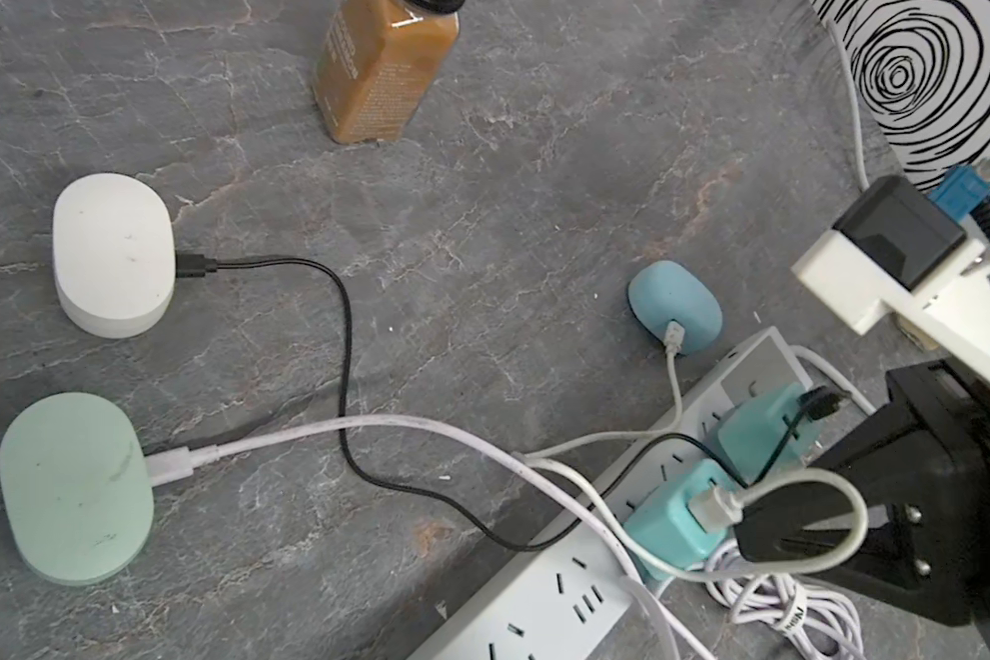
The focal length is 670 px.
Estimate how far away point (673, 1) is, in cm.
59.5
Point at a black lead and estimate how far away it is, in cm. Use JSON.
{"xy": [348, 371], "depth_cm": 30.8}
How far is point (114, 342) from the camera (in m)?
0.27
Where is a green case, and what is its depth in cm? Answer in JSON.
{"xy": [76, 489], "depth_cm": 21.8}
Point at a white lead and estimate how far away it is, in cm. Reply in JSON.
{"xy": [863, 509], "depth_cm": 24.8}
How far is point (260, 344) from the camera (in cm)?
29.4
